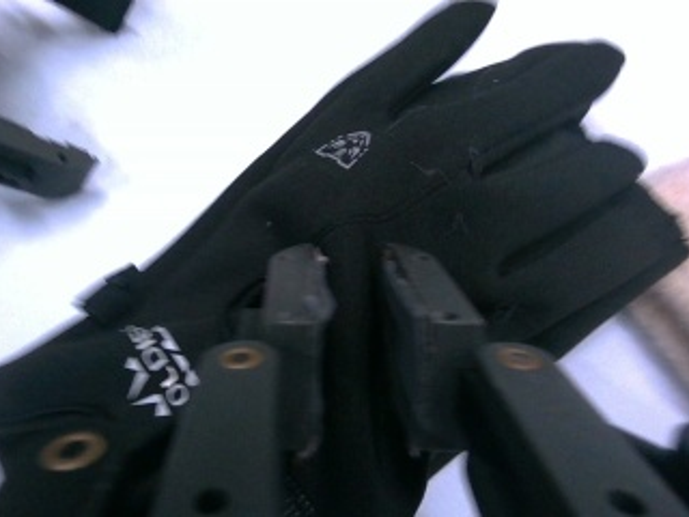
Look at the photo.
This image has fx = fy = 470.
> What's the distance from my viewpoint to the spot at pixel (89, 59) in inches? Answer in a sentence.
The estimated depth of the spot at pixel (89, 59) from the camera is 8.0 inches.
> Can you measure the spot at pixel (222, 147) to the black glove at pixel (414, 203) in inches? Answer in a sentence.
The actual distance between the spot at pixel (222, 147) and the black glove at pixel (414, 203) is close to 3.7 inches.
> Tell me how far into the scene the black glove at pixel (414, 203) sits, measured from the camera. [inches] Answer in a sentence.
The depth of the black glove at pixel (414, 203) is 4.5 inches.
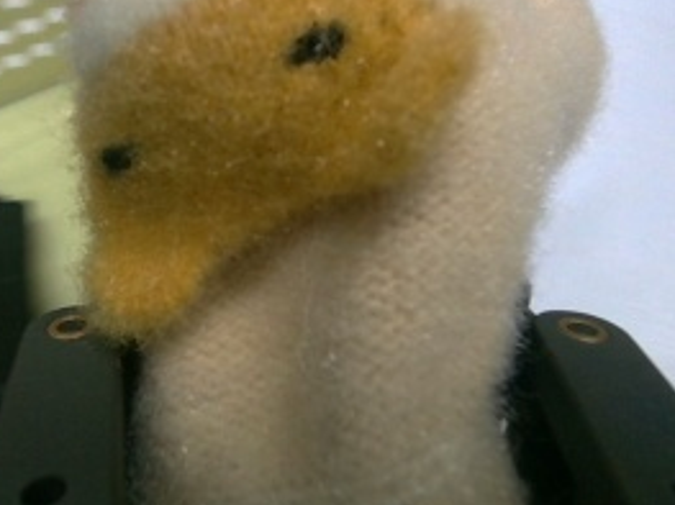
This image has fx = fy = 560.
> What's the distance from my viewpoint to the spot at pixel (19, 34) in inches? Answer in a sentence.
The estimated depth of the spot at pixel (19, 34) from the camera is 9.4 inches.
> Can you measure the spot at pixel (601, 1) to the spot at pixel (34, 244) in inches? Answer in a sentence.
The actual distance between the spot at pixel (601, 1) and the spot at pixel (34, 244) is close to 12.5 inches.
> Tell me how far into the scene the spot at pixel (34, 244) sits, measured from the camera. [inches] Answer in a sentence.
The depth of the spot at pixel (34, 244) is 9.1 inches.
